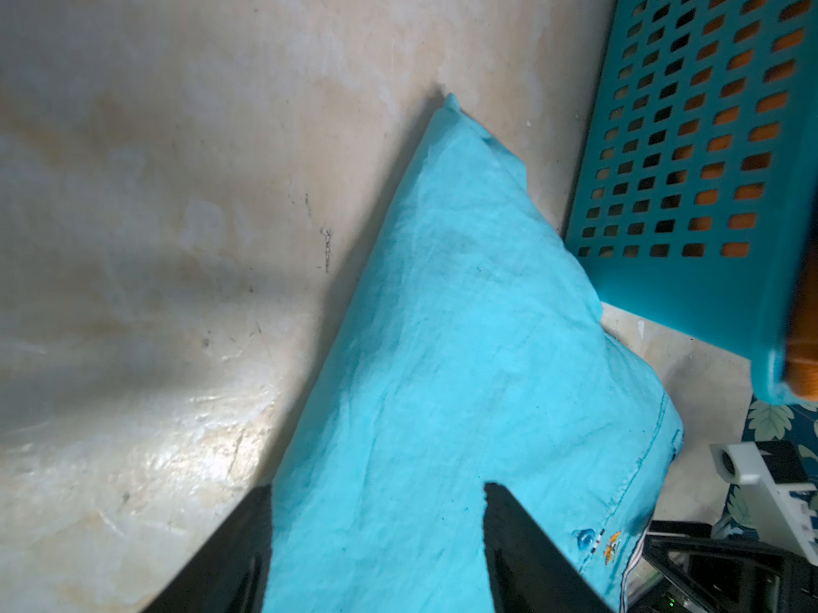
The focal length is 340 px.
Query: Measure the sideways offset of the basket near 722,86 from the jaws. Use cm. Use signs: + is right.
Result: 14.3
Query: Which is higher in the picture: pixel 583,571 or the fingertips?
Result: the fingertips
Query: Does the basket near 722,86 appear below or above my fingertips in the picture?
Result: above
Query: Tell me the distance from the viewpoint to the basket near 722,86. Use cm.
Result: 14.7
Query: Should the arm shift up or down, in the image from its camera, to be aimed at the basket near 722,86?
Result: up
